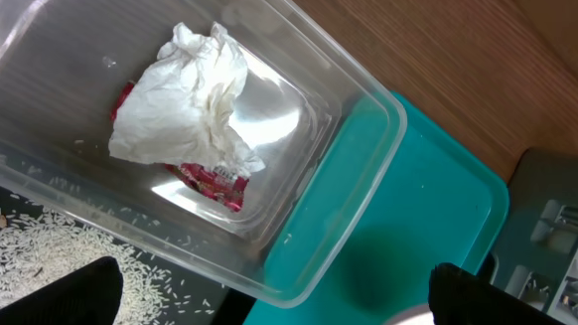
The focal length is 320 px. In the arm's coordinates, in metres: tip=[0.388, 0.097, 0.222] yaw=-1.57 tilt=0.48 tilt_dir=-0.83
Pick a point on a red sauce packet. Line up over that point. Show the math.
Red sauce packet: at (217, 184)
Where the gripper would land: (197, 172)
Error right in the picture ≈ 0.017 m
Error up in the picture ≈ -0.012 m
Picture right, in the arm's axes = (cos(yaw), sin(yaw)) = (cos(-1.57), sin(-1.57)) = (0.001, -1.000)
Picture up, in the arm's axes = (-sin(yaw), cos(yaw)) = (1.000, 0.001)
Move = error right * picture right + error up * picture up = 0.017 * (0.001, -1.000) + (-0.012) * (1.000, 0.001) = (-0.012, -0.017) m
Target = tip + move = (0.388, 0.097) + (-0.012, -0.017) = (0.376, 0.080) m
Distance to move = sqrt((-0.012)^2 + (-0.017)^2) = 0.021 m
Already lined up (within 0.02 m)? 0.021 >= 0.02, so no
